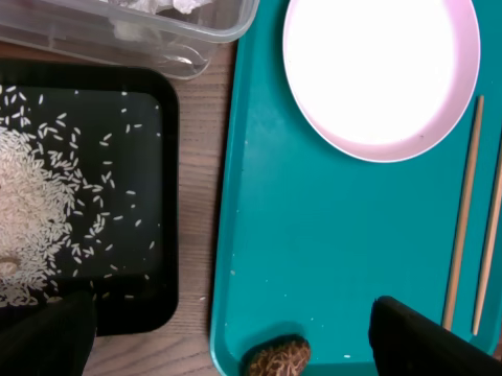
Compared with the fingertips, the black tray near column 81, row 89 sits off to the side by 0.114 metres left.
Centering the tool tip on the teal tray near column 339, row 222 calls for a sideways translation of 0.096 metres right.
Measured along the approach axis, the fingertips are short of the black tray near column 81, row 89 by 0.187 metres.
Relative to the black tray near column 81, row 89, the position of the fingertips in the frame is lower.
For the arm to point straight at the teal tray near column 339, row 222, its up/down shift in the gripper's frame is 0.093 metres down.
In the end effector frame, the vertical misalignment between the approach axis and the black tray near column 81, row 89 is 0.028 metres up.
